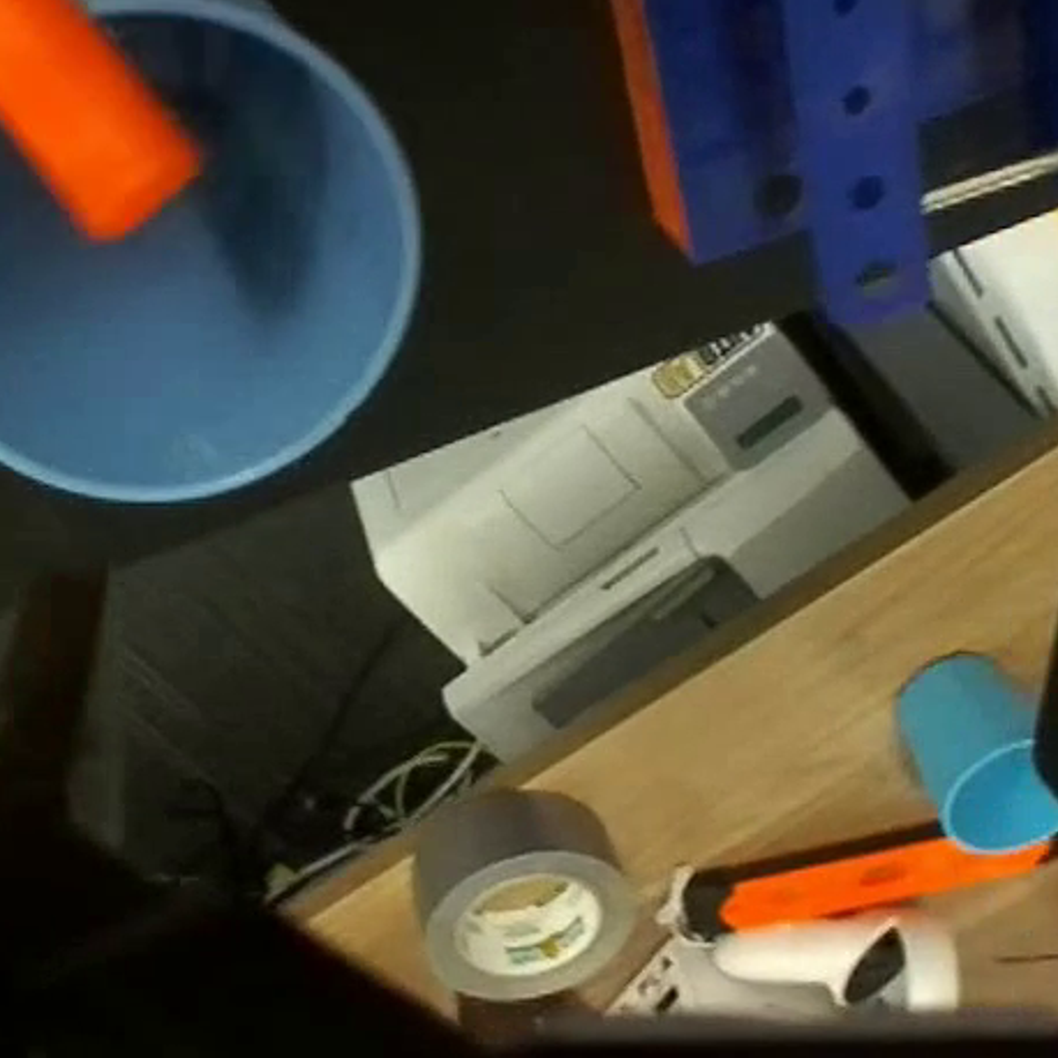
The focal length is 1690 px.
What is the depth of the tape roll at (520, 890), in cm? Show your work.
Physical span ≈ 10.7 cm
Edge pixels: (420, 919), (612, 868)
Span in pixels = sqrt((612 - 420)^2 + (919 - 868)^2) = 199 px
Distance from the camera = focal length * physical span / span in pixels = 1690 * 10.7 / 199 = 90.9 cm
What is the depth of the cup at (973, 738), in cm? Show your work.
Physical span ≈ 10.5 cm
Edge pixels: (947, 657), (1011, 850)
Span in pixels = sqrt((1011 - 947)^2 + (850 - 657)^2) = 203 px
Distance from the camera = focal length * physical span / span in pixels = 1690 * 10.5 / 203 = 87.4 cm
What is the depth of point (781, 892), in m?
0.97
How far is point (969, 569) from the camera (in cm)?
87.9
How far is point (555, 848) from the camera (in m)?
0.91
